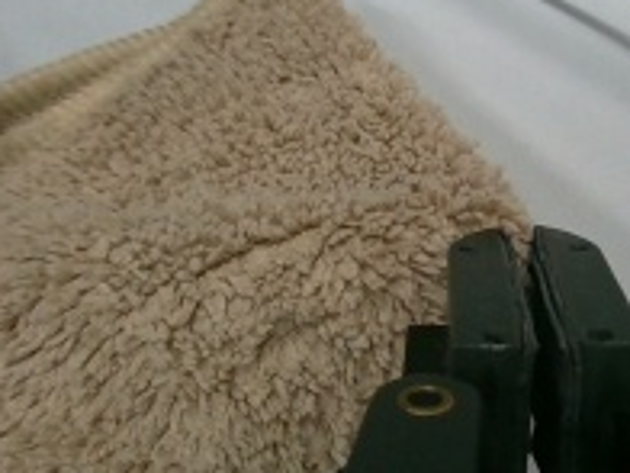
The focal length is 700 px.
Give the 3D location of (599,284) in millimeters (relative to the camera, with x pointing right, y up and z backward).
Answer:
(36, -6, -83)

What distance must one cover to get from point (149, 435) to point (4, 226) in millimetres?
66

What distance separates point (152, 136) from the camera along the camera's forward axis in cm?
16.7

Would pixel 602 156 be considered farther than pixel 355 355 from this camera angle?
Yes

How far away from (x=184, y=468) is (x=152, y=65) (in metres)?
0.11

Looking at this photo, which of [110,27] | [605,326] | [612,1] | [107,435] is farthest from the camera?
[110,27]

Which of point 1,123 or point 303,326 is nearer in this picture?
point 303,326

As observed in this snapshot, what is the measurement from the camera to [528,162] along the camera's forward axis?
5.89 inches

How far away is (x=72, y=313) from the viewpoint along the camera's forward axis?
0.13m

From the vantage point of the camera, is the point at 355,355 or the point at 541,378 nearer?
the point at 541,378

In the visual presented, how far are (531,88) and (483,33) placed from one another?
2.3 centimetres

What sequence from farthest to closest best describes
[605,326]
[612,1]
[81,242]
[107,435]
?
1. [612,1]
2. [81,242]
3. [107,435]
4. [605,326]

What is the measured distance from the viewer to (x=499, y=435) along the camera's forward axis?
0.07 meters

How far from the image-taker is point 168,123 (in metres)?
0.17

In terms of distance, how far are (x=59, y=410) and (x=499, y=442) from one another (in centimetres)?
6.9

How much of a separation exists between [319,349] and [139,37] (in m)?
0.11

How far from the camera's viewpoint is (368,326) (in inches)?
4.42

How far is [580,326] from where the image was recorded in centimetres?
7.4

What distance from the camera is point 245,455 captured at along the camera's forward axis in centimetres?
10.5

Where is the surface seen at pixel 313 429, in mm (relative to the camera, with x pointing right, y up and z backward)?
(0, -29, -106)

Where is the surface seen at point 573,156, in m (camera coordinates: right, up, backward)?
(0.057, 0.018, -0.147)

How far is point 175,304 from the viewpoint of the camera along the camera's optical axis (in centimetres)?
12.3

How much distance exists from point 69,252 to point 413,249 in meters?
0.07
